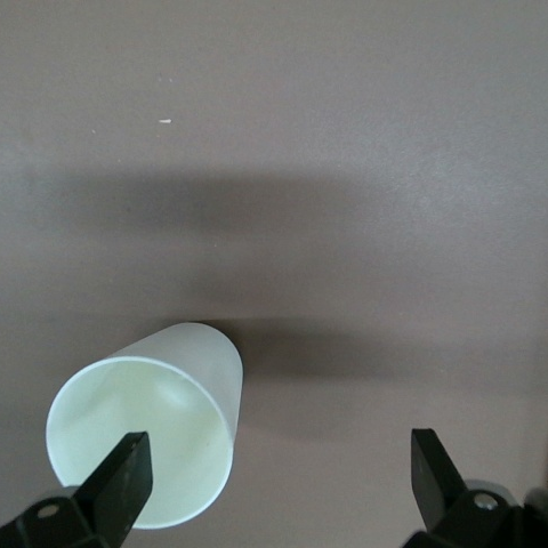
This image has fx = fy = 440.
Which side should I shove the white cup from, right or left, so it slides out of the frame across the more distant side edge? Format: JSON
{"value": "left"}
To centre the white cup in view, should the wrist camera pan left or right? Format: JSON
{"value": "left"}
